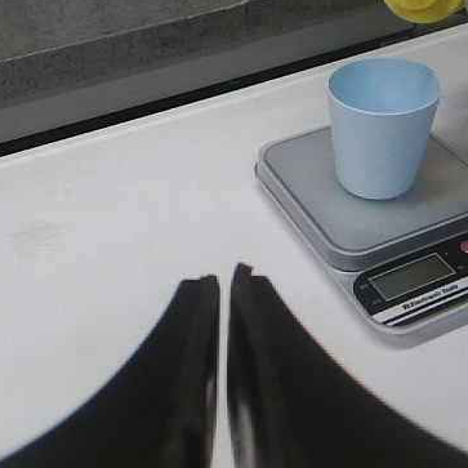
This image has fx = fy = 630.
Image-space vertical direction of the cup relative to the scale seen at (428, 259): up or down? Up
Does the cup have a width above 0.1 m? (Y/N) N
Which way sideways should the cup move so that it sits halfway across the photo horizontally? Left
